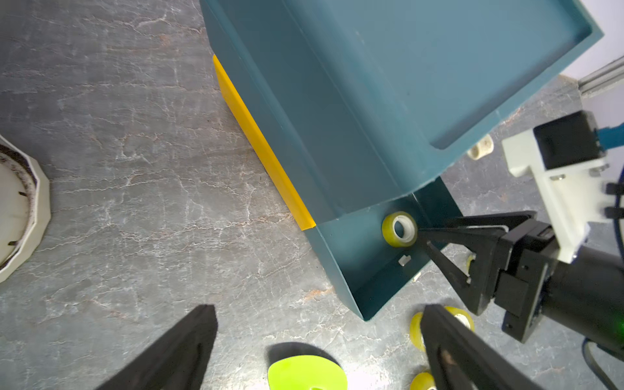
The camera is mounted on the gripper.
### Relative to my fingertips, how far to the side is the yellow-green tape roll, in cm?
12.1 right

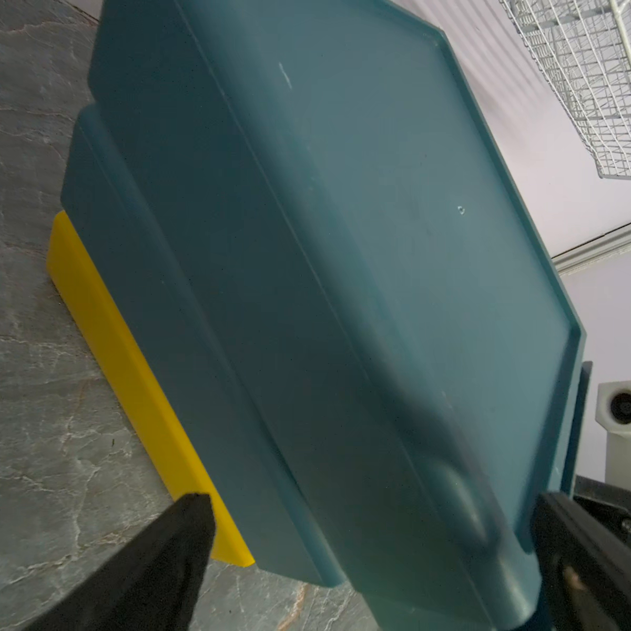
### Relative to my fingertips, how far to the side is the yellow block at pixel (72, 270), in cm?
16.0 left

